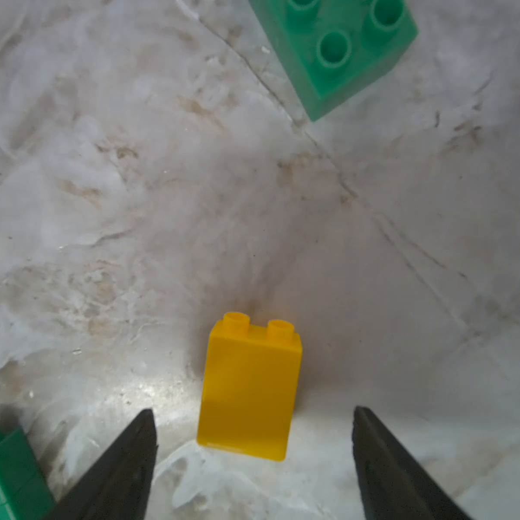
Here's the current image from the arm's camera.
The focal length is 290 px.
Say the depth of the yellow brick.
Roughly 98 mm
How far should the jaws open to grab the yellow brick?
Roughly 31 mm
